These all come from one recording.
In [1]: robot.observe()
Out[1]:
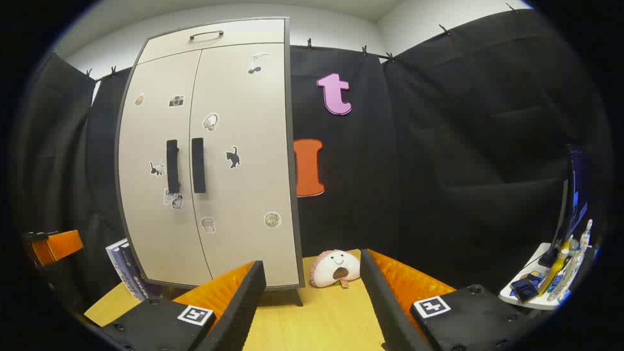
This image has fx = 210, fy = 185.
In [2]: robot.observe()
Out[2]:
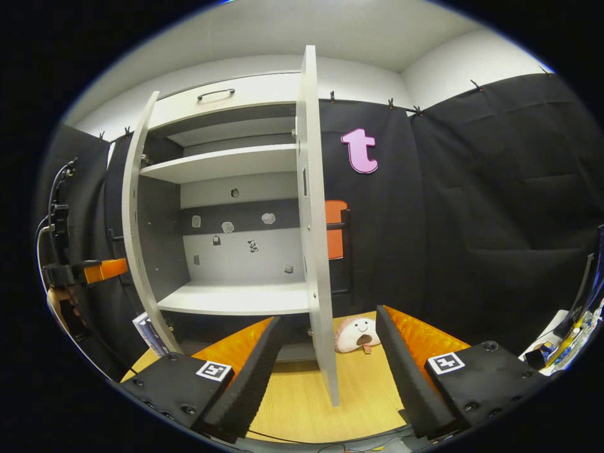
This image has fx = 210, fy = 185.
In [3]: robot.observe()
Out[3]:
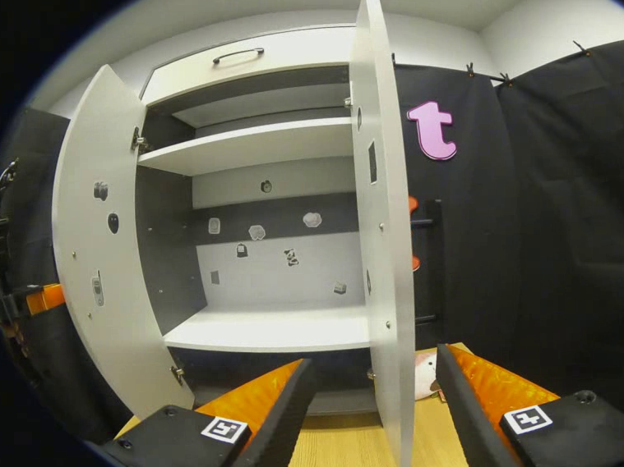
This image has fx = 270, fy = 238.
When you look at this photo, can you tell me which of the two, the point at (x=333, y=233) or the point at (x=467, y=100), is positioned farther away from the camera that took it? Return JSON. {"value": "point at (x=467, y=100)"}
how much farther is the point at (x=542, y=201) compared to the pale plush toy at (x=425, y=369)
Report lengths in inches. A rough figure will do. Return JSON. {"value_in": 2}
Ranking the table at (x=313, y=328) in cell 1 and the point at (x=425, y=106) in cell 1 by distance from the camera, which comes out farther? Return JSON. {"value": "point at (x=425, y=106) in cell 1"}
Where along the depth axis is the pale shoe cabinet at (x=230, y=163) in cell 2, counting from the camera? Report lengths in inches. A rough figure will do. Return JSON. {"value_in": 8}
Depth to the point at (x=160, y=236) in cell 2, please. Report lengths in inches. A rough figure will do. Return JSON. {"value_in": 9}
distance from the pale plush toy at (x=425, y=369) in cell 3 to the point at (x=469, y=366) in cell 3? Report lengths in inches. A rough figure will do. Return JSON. {"value_in": 8}
